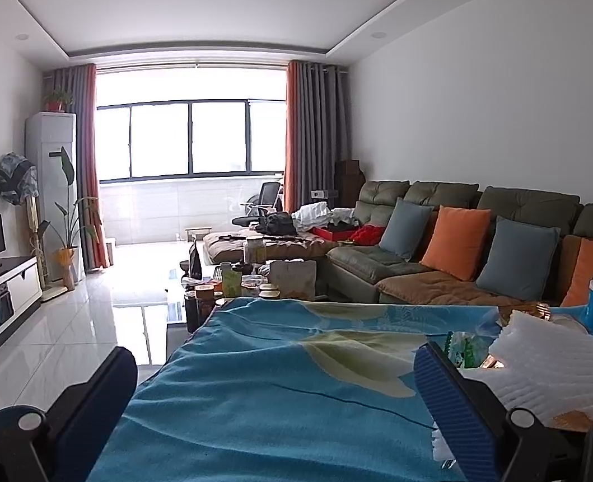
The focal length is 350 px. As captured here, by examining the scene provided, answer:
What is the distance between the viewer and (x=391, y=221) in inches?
95.14

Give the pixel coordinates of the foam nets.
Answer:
(557, 369)

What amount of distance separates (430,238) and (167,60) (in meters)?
3.315

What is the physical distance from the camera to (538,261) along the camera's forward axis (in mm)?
1296

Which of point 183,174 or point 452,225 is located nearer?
point 452,225

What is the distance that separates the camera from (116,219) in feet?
14.243

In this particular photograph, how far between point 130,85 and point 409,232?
3.708 m

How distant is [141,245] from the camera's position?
4480 millimetres

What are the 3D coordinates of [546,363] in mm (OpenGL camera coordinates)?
(174, -82, -180)

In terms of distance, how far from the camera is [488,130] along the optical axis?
199.6 centimetres

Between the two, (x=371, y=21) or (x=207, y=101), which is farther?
(x=207, y=101)

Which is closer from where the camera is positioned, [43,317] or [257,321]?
[257,321]

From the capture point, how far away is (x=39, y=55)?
2326 mm

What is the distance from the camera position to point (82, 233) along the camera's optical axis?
305.1cm

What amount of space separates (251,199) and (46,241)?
282.6 centimetres

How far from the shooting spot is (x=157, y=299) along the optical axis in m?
2.571

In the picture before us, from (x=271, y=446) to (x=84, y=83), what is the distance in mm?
3960

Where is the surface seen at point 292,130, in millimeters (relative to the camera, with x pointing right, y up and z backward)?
(-40, 1231, -3724)
